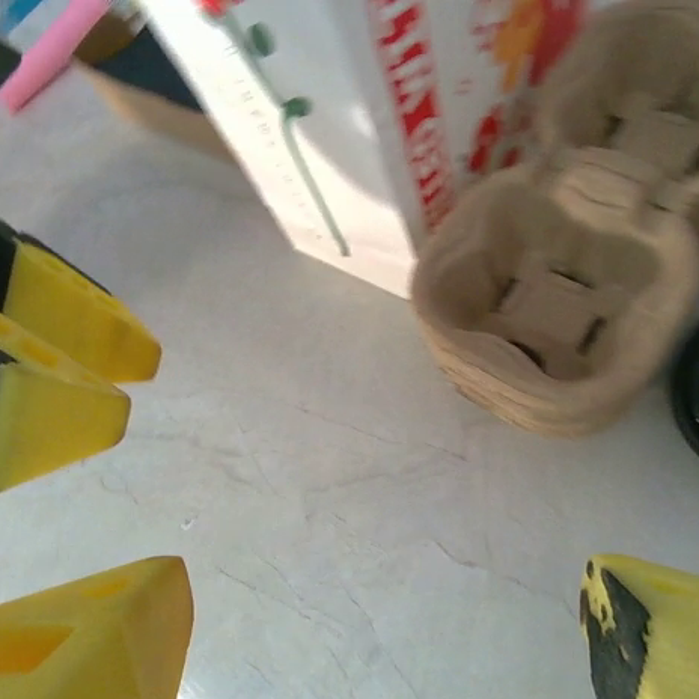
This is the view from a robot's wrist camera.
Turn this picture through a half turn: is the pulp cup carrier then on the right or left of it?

Left

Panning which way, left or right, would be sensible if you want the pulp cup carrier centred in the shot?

Right

